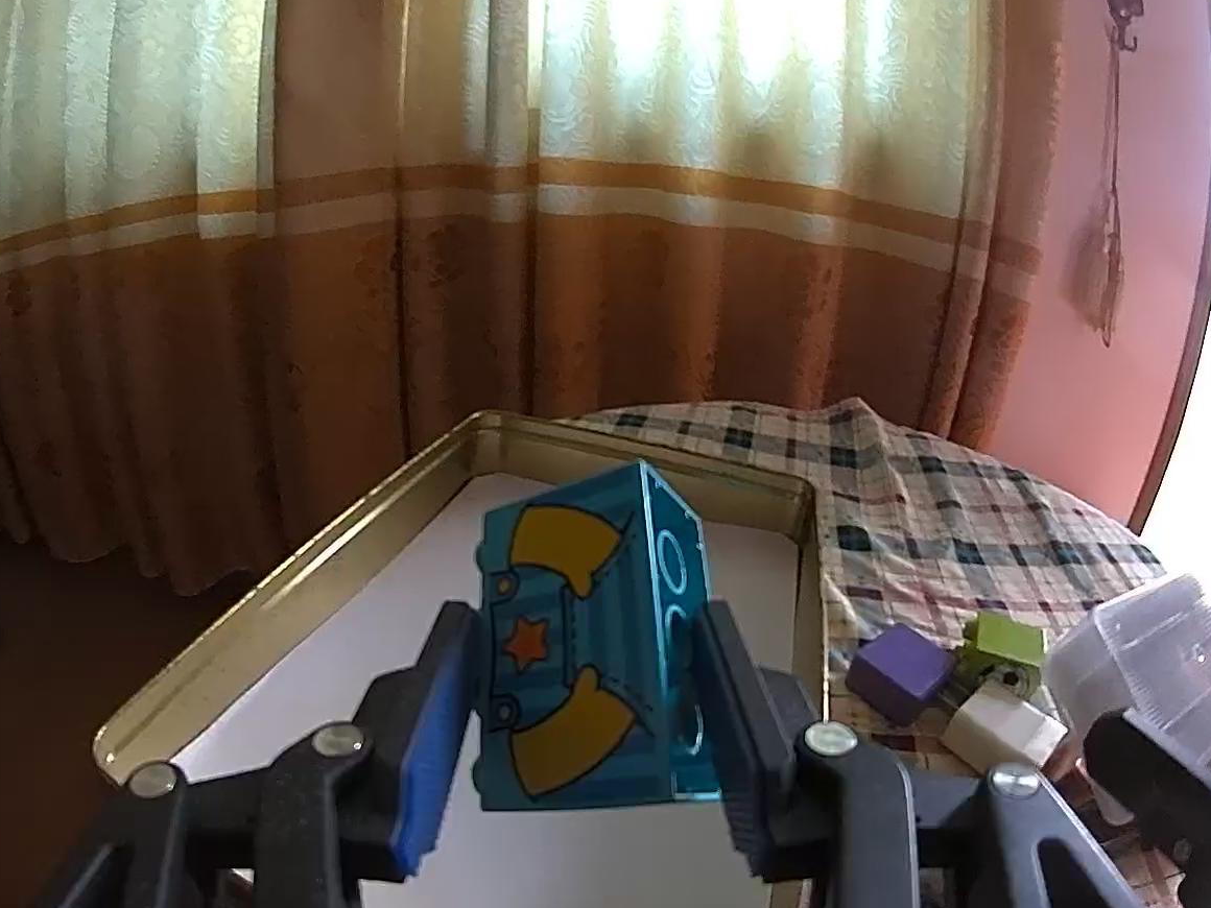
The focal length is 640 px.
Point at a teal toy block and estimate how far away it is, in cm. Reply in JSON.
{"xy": [591, 651], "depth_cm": 10.6}
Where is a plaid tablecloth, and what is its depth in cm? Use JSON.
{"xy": [947, 504], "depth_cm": 39.8}
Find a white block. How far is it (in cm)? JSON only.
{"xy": [1000, 731], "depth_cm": 20.2}
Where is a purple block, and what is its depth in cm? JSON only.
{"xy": [899, 671], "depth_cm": 24.0}
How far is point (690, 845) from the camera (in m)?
0.18
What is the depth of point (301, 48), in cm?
55.5
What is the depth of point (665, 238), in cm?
70.6
